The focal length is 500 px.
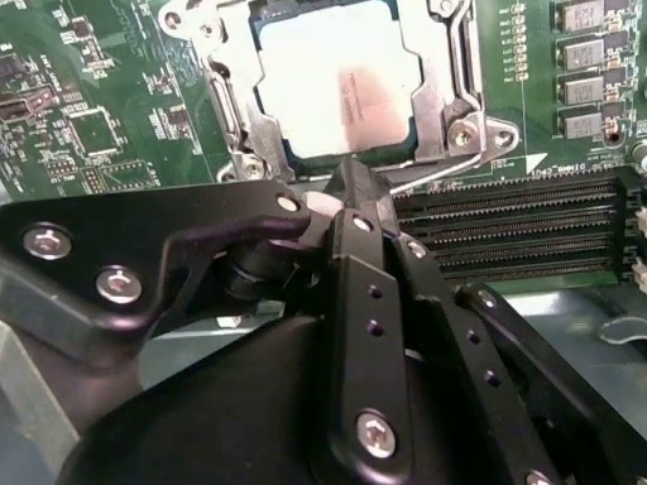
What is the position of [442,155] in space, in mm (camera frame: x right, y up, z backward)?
(38, 28, -158)

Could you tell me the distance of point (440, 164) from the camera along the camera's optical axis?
16.3 cm

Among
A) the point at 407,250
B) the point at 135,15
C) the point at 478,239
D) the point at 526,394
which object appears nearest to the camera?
the point at 526,394

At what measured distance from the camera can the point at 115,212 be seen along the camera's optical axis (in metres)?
0.082

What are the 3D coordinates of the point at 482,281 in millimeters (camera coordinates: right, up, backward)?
(59, -14, -186)

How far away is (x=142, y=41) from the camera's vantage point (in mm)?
159

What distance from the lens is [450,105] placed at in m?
0.151

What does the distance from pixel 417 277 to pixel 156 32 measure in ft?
0.375

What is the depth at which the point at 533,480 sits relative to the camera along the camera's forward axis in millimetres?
68

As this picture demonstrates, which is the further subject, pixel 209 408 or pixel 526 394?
pixel 526 394

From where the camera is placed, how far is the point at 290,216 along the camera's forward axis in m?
0.108

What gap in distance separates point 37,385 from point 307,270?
6.1 centimetres

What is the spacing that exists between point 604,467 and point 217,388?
64 mm

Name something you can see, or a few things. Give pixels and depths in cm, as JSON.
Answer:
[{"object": "motherboard", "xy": [111, 68], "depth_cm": 16.6}, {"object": "socket", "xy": [338, 68], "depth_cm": 14.7}]

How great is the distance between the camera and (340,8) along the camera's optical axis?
138 mm

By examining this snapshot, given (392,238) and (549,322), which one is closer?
(392,238)

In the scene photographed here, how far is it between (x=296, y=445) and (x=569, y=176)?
0.444 ft

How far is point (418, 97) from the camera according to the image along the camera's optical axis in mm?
149
